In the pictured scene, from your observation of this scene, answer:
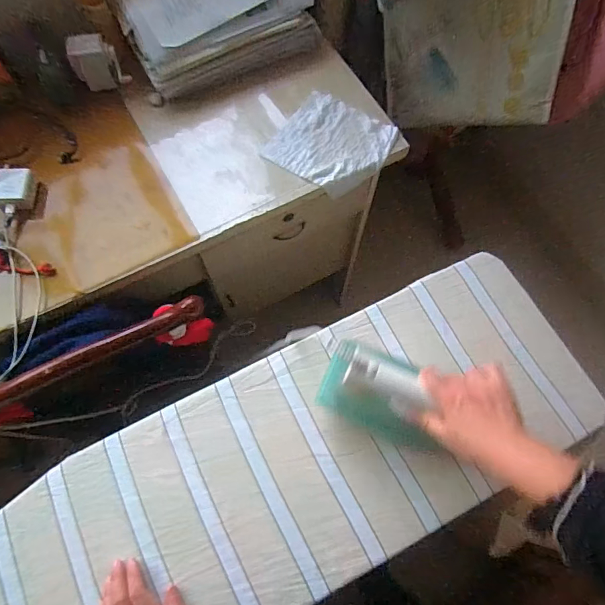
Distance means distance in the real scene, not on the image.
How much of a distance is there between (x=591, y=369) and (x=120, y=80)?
1378mm

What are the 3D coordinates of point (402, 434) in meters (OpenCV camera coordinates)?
(0.136, 0.183, 0.544)

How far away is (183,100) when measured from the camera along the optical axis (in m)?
0.740

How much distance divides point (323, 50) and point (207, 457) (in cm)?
70.3

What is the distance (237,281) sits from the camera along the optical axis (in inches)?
37.34

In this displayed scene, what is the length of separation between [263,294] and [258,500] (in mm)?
563

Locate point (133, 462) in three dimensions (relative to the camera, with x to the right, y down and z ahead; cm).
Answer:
(-22.9, 21.9, 53.9)

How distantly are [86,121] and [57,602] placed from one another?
2.331 ft

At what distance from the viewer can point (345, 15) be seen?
80.7 centimetres

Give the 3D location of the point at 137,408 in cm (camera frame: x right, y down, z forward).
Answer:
(-37.4, 24.4, 91.2)

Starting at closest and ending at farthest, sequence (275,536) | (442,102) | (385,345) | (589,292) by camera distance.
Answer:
1. (275,536)
2. (385,345)
3. (442,102)
4. (589,292)

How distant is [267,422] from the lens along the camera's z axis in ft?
1.829

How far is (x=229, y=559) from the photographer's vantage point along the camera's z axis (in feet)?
1.621

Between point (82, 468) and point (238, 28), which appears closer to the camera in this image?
point (82, 468)

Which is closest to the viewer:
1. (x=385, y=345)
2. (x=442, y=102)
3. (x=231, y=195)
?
(x=385, y=345)

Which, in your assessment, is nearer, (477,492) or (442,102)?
(477,492)

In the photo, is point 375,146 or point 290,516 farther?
point 375,146

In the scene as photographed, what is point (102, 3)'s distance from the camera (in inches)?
26.40

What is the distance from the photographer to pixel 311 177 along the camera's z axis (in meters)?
0.682

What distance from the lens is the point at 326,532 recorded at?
19.91 inches

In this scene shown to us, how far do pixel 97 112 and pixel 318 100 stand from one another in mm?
373

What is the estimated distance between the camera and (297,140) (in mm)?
714

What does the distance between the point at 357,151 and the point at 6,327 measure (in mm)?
607
